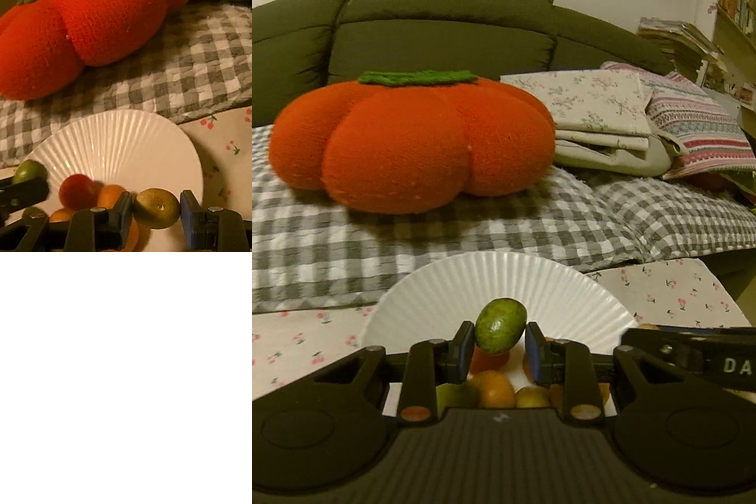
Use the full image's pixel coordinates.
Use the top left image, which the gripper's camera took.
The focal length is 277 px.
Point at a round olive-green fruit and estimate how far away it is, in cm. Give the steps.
Pixel: (158, 209)
Edges: (156, 188), (156, 229)
Apparent size = 229 - 188 = 41 px
Physical size ~ 2.0 cm
Distance from the camera = focal length * physical size / apparent size = 277 * 2.0 / 41 = 13.5 cm
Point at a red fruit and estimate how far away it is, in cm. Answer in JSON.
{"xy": [78, 190], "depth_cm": 24.1}
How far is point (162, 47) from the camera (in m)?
0.33
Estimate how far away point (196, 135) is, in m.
0.27
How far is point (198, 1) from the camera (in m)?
0.42
